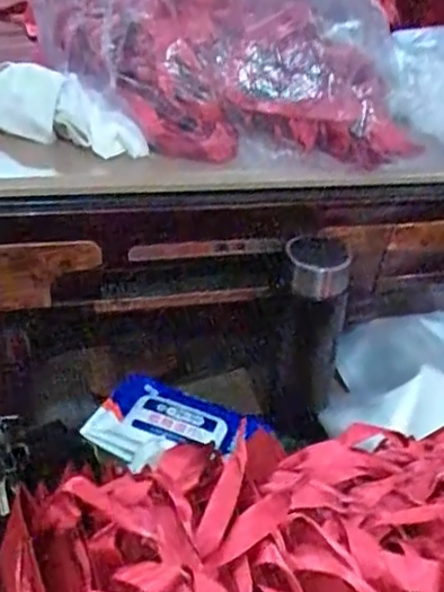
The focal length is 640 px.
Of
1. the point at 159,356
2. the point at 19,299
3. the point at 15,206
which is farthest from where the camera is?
the point at 159,356

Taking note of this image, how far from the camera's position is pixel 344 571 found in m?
0.40

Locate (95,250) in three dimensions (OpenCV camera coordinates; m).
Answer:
(-0.107, -0.038, 0.543)

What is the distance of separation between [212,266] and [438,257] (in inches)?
9.19

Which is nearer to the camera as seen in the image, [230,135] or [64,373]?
[230,135]

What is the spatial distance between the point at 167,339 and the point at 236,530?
0.850 feet

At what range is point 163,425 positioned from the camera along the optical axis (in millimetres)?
632

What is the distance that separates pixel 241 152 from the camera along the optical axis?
550mm

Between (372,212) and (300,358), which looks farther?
(300,358)

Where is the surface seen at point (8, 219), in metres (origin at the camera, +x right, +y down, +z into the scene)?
(-0.171, -0.062, 0.516)

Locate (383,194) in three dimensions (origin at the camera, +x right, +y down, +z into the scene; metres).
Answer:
(0.148, -0.093, 0.585)

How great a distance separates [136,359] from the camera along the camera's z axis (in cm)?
65.7

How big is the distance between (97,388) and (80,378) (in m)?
0.02

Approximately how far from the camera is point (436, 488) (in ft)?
1.57

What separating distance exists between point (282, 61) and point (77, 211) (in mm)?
205

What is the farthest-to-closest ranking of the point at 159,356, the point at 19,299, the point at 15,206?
1. the point at 159,356
2. the point at 19,299
3. the point at 15,206

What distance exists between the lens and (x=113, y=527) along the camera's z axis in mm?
406

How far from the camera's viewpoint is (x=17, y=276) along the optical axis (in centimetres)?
55.5

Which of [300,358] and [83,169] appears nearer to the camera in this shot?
[83,169]

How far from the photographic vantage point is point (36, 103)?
0.60 m

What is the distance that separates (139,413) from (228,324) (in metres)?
0.12

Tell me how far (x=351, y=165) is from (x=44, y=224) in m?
0.27

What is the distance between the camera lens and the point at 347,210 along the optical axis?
0.58m
